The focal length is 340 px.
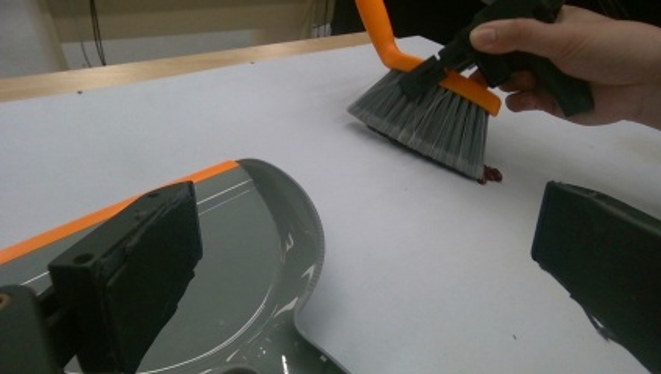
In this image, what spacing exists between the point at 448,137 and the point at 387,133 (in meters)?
0.06

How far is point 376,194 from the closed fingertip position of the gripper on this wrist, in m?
0.17

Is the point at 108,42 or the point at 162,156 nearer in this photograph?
the point at 162,156

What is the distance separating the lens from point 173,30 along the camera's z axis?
1386mm

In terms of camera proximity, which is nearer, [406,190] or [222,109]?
[406,190]

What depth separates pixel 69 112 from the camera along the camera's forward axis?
11.87 inches

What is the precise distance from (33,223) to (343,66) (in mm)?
410

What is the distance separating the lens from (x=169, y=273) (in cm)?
7.3

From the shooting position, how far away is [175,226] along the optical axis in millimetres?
76

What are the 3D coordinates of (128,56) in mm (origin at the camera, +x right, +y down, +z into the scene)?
(-807, -521, 1341)

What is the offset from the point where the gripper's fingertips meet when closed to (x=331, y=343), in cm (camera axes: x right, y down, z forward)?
(-1.0, 8.0, 6.6)

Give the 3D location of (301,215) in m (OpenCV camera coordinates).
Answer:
(-0.019, 0.018, 0.218)

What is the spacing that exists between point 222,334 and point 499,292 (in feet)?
0.57

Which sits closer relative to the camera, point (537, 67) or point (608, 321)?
point (608, 321)

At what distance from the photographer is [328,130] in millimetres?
347

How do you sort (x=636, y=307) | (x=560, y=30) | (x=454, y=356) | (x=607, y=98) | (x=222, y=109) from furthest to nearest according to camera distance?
(x=222, y=109) → (x=607, y=98) → (x=560, y=30) → (x=454, y=356) → (x=636, y=307)

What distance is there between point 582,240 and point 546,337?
160mm

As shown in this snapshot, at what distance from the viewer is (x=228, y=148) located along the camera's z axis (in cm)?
29.5

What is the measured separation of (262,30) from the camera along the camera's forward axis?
64.03 inches

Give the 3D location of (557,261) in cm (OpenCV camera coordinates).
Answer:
(5.7, 1.9, 8.5)

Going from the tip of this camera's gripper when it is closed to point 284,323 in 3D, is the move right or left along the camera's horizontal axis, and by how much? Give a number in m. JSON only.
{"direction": "left", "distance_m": 0.030}

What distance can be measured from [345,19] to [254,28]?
1.478 feet

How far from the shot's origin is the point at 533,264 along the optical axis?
24.3 cm

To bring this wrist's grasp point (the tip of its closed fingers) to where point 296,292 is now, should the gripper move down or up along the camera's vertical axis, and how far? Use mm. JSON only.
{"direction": "down", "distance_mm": 51}

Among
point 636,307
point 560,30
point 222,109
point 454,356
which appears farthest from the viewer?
point 222,109

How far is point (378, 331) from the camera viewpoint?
187 millimetres

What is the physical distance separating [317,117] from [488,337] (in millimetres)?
257
